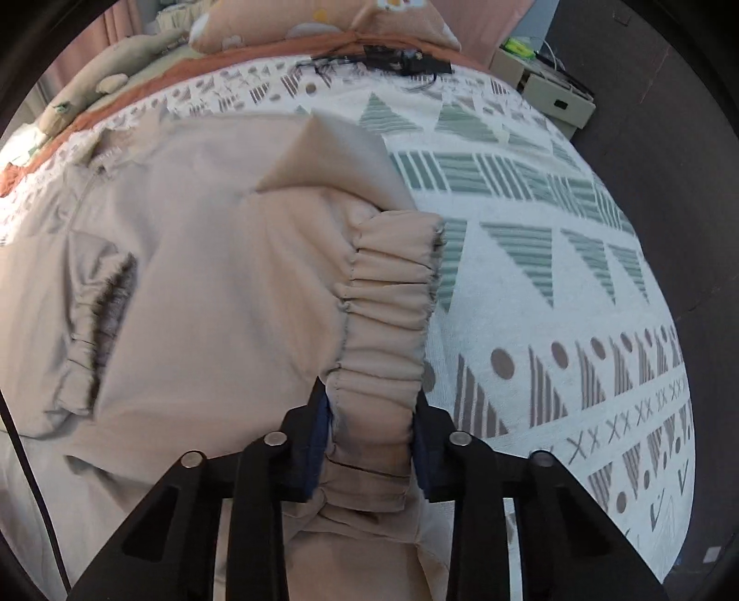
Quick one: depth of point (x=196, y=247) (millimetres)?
166 mm.
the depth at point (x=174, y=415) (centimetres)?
11.7 cm.
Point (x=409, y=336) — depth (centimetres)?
11.2 cm.
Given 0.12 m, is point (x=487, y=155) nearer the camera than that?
No.
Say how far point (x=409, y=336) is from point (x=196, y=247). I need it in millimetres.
149 mm.
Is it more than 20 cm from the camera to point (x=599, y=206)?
Yes.
